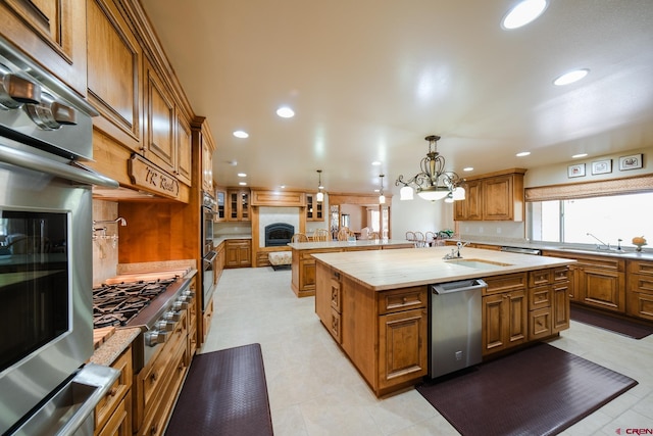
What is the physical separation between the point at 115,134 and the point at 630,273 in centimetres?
566

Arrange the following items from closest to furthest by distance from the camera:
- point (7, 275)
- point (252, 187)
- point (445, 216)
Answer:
point (7, 275) < point (252, 187) < point (445, 216)

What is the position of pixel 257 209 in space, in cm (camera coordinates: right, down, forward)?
(-212, -25, 709)

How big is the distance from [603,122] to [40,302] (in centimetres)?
432

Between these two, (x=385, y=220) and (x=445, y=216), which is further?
(x=385, y=220)

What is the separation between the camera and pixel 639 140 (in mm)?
3020

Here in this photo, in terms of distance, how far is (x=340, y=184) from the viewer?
6.54 meters

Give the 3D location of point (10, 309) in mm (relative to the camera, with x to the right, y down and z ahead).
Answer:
(-692, 201, 506)

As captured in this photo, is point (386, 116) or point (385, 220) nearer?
point (386, 116)

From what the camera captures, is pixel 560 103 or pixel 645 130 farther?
pixel 645 130

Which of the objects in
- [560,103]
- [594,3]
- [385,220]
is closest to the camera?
[594,3]

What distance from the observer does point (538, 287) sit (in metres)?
2.49

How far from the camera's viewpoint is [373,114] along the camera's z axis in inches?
89.7

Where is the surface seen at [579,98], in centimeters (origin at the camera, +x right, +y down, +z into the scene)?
(219, -103, 200)

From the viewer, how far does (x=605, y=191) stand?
3.74 metres

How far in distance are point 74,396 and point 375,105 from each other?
2394 mm

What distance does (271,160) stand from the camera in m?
4.02

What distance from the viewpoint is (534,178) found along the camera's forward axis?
4.65 metres

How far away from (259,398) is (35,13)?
2334 mm

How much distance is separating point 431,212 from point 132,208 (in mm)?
8936

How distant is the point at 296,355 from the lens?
2.42 meters

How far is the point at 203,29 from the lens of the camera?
126cm

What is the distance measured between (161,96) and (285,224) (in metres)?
5.92
